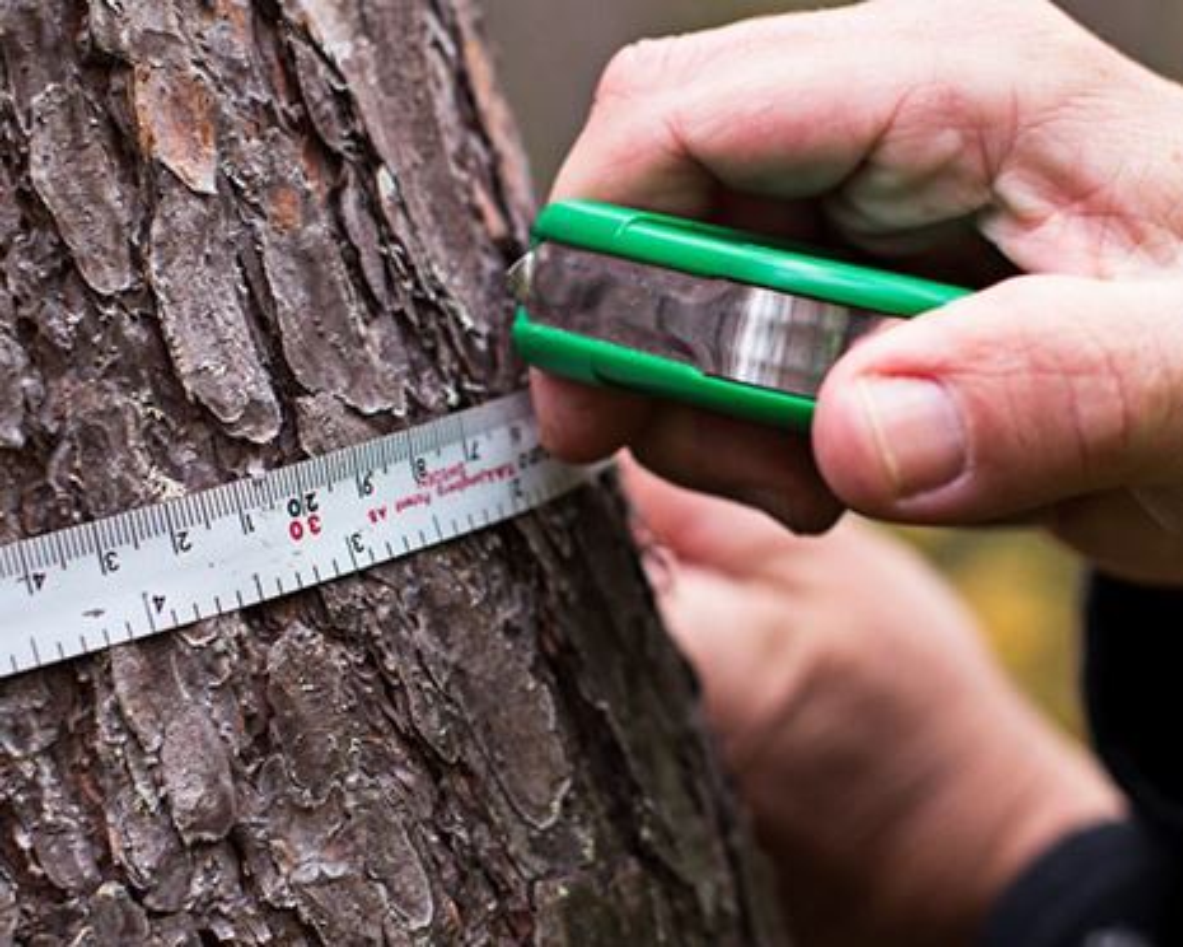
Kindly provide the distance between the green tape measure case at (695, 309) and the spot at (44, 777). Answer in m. 0.112 m
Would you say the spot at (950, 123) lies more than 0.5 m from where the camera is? no
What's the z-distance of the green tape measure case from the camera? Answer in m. 0.350 m
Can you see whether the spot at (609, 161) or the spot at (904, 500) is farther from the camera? the spot at (609, 161)
